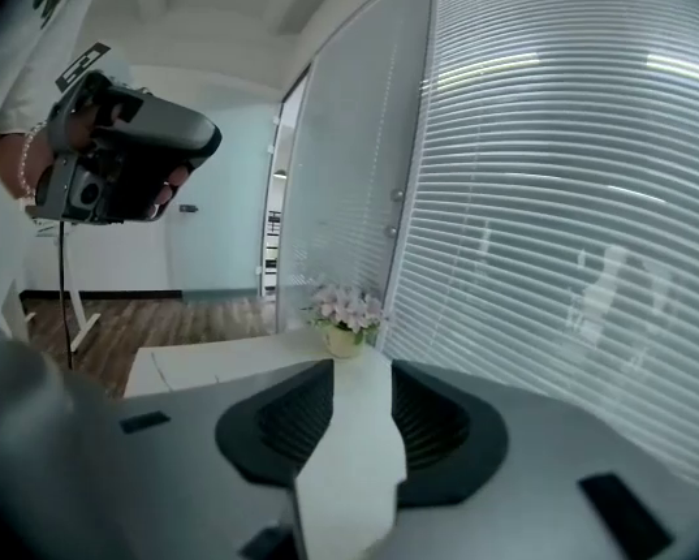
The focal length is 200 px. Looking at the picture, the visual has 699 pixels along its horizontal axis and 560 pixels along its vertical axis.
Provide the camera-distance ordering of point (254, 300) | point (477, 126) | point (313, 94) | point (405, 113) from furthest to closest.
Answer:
point (254, 300) → point (313, 94) → point (405, 113) → point (477, 126)

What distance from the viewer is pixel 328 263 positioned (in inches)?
33.20

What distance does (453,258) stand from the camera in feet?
1.313

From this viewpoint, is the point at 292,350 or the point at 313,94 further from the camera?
the point at 313,94

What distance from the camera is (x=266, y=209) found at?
208.4 centimetres

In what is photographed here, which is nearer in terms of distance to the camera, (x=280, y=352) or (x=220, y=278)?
(x=280, y=352)

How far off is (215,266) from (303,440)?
2.426 meters

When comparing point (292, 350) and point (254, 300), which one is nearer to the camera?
point (292, 350)

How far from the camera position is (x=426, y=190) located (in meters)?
0.442

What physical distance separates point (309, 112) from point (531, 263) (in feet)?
4.693

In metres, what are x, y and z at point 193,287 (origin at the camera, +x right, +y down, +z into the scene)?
(-1.749, 0.103, 1.923)

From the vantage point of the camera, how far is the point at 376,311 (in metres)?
0.464

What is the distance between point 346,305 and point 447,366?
0.925 feet

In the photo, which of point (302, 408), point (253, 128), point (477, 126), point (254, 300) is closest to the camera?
point (302, 408)

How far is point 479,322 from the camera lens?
35.5 centimetres

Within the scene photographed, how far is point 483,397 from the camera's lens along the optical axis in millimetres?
60

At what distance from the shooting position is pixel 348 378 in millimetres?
438

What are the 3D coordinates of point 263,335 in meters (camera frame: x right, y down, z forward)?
(-0.777, 0.503, 1.705)

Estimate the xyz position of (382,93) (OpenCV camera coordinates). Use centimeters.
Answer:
(10.2, -65.7, 51.7)

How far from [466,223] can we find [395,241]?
187 millimetres

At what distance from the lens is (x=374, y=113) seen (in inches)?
21.97

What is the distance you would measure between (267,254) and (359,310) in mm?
2282

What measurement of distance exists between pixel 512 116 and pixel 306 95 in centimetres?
145.8
